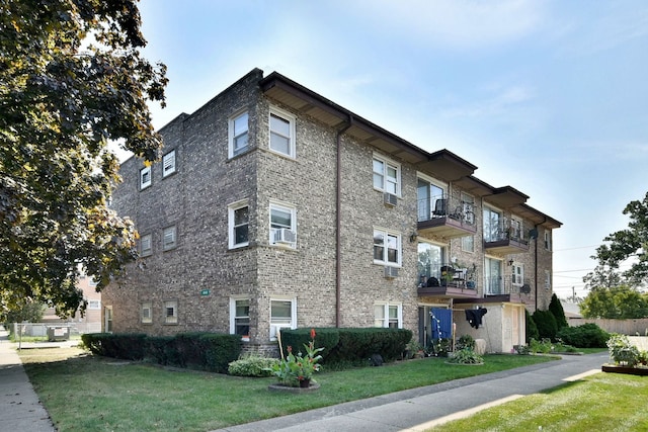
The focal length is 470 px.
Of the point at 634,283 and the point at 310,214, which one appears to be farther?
the point at 634,283

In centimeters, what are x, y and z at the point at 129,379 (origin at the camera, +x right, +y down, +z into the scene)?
(-506, 426, 1222)

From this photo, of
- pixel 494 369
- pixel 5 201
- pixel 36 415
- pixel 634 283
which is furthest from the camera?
pixel 634 283

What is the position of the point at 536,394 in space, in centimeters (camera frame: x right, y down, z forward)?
(452, 380, 1003)

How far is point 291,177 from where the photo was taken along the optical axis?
48.3 feet

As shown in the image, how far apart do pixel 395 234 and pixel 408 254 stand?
1117 mm

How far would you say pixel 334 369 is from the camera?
533 inches

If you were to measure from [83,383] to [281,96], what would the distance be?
31.1ft

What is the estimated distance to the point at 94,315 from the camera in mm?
49844

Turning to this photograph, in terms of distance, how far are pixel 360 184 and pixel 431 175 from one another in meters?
5.08

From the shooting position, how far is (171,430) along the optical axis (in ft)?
22.7

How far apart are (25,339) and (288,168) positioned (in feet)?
99.2

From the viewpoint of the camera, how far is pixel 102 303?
80.1 ft

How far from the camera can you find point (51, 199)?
8758 mm

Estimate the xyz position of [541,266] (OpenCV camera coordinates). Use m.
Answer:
(14.39, 3.35, 31.17)

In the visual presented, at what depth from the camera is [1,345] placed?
27984 mm

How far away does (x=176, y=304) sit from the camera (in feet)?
56.5

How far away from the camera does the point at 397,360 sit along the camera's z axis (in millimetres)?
16281

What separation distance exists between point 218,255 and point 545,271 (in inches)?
974

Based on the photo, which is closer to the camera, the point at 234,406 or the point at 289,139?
the point at 234,406

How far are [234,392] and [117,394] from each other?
100 inches

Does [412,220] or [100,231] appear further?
[412,220]

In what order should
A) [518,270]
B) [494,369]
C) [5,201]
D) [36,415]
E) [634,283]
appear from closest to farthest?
[5,201]
[36,415]
[494,369]
[518,270]
[634,283]
